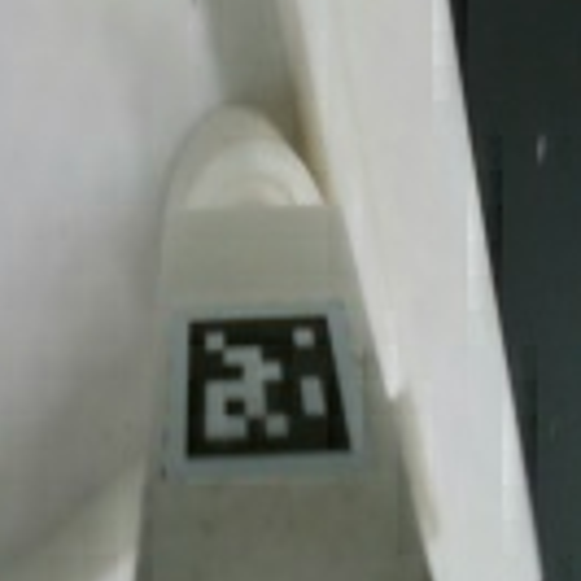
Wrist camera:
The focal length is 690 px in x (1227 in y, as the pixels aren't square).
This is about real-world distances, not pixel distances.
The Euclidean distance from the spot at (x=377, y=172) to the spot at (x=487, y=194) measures 49 millimetres.
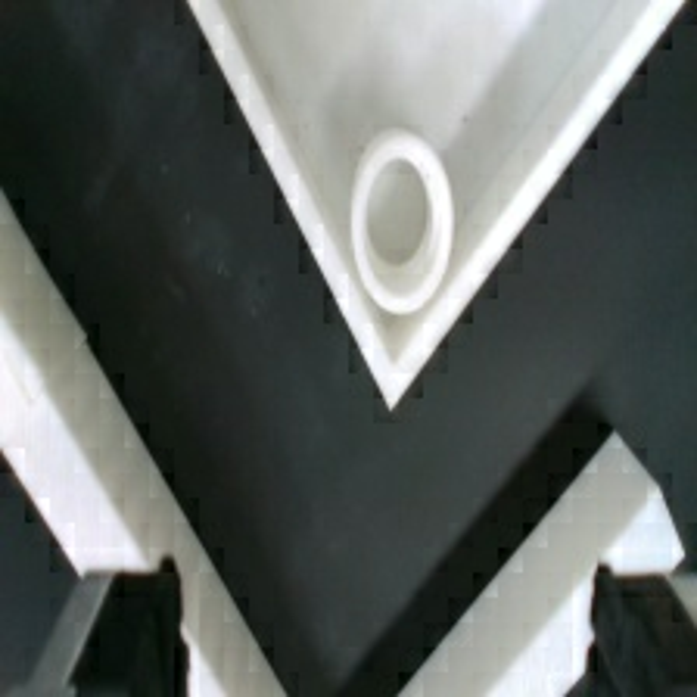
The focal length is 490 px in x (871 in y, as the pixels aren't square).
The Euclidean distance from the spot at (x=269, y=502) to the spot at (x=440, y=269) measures 91 millimetres.
